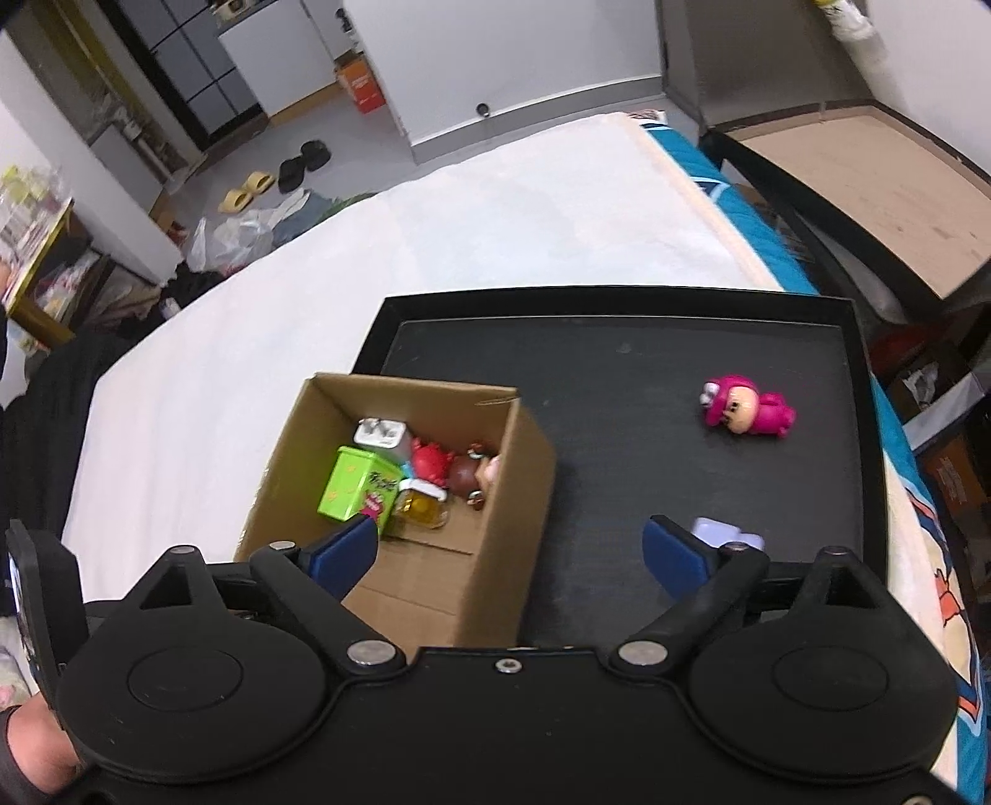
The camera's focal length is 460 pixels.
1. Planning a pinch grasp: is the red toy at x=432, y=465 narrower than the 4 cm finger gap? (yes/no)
yes
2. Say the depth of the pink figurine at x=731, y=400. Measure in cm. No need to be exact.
About 27 cm from the camera.
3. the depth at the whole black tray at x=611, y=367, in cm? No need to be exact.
About 34 cm.
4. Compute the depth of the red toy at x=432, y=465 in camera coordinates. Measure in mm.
Maybe 301 mm.
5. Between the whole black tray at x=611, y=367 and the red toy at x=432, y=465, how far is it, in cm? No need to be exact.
Roughly 15 cm.
